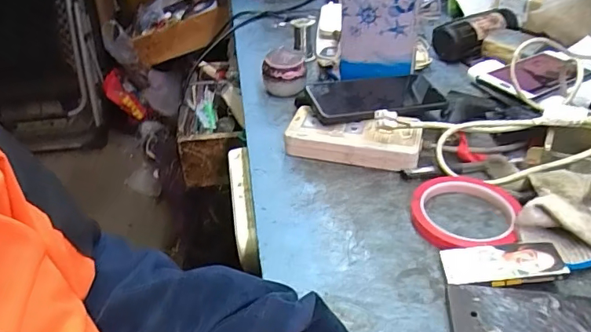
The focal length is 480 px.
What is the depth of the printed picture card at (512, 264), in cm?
38.2
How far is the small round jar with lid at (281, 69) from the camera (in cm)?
68.1
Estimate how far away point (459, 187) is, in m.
0.435
